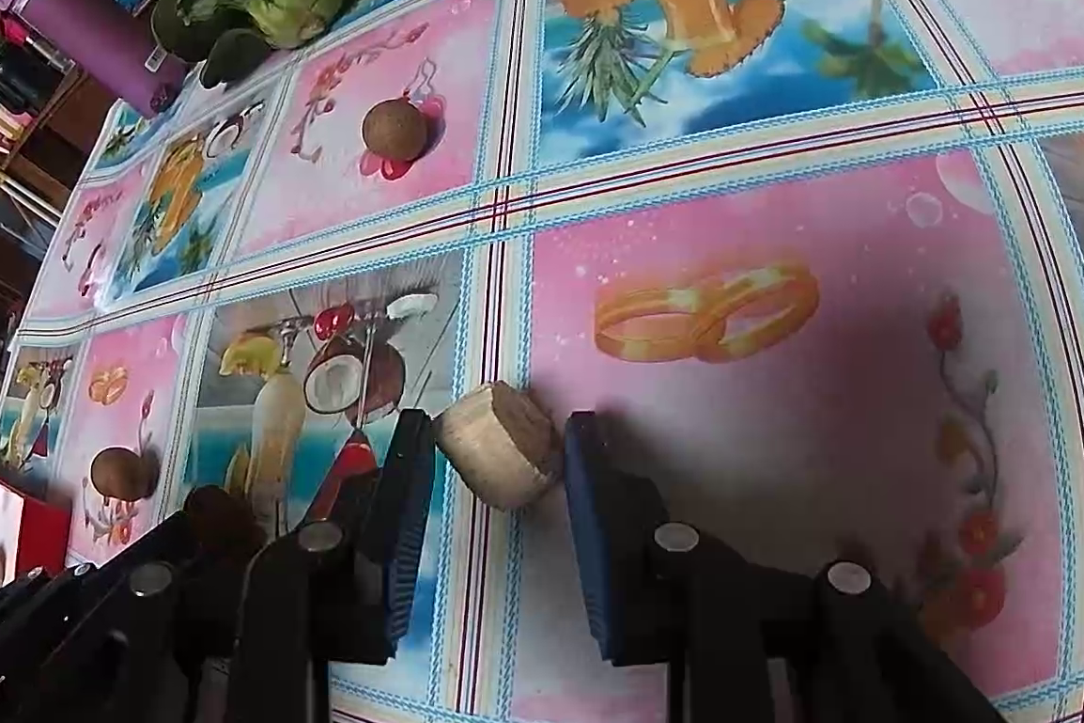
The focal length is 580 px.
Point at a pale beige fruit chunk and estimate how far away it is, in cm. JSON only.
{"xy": [501, 461], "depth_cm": 11.5}
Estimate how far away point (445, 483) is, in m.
0.139
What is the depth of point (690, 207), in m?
0.141
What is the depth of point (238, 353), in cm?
20.3
